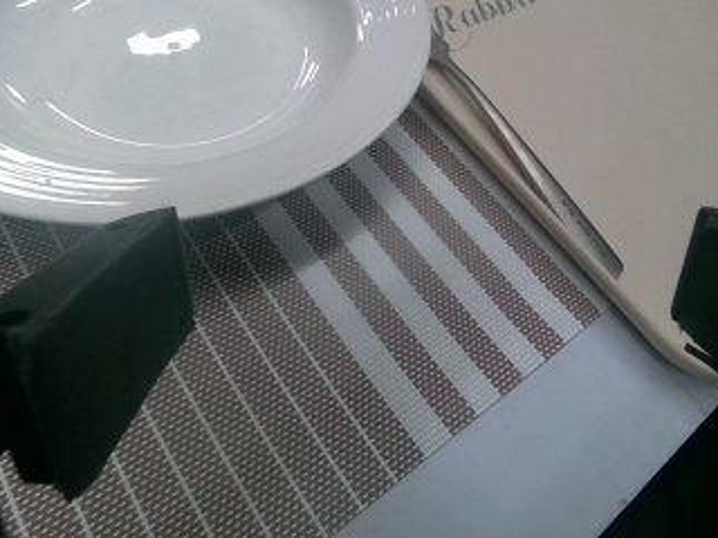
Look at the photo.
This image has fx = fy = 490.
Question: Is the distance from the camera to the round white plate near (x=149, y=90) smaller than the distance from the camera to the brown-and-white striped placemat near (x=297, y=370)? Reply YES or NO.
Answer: NO.

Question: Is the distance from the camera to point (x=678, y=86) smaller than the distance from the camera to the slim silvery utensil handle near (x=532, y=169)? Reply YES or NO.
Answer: NO.

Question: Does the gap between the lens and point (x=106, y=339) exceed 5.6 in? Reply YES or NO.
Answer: NO.

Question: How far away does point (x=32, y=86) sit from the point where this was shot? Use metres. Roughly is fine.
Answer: 0.20 m.

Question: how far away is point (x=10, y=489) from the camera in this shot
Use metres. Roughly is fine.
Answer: 0.14 m.

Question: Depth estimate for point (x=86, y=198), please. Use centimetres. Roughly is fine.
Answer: 15 cm.

